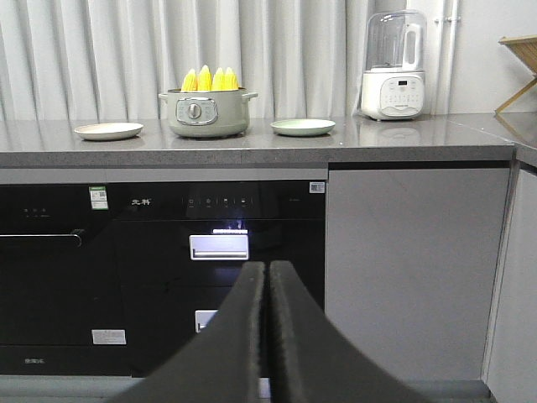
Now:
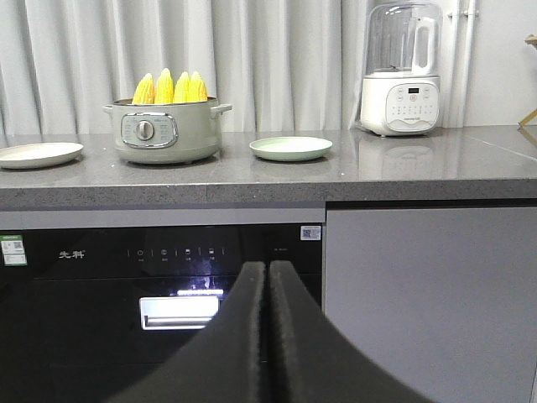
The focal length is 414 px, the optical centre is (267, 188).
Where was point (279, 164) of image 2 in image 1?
[294, 138]
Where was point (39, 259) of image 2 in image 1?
[117, 204]
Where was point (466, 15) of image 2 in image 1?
[449, 21]
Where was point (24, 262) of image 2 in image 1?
[106, 207]
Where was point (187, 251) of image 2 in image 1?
[225, 200]
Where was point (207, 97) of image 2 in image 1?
[238, 87]
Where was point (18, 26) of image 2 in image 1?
[82, 31]
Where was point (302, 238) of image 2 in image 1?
[310, 191]
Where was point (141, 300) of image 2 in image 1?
[190, 237]
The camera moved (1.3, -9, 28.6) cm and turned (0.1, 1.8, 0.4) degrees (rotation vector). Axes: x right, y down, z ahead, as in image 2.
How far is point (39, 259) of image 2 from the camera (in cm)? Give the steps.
In image 1: (117, 204)
Lens distortion: small
Corrected for the turn = (117, 204) rotated by (-0.1, -1.8, -0.4) degrees = (102, 206)
Parallax in x = 102 - 39 = 63 px
Pixels from centre = 102 - 267 = -165 px
Depth = (focal length * move right - pixels from centre * move ahead) / parallax = (414 * 1.3 - (-165) * 28.6) / 63 = (538.2 - (-4719)) / 63 = 5257.2 / 63 = 83.4 cm
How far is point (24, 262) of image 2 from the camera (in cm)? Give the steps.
In image 1: (106, 207)
Lens distortion: small
Corrected for the turn = (106, 207) rotated by (-0.1, -1.8, -0.4) degrees = (91, 209)
Parallax in x = 91 - 24 = 67 px
Pixels from centre = 91 - 267 = -176 px
Depth = (focal length * move right - pixels from centre * move ahead) / parallax = (414 * 1.3 - (-176) * 28.6) / 67 = (538.2 - (-5033.6)) / 67 = 5571.8 / 67 = 83.2 cm
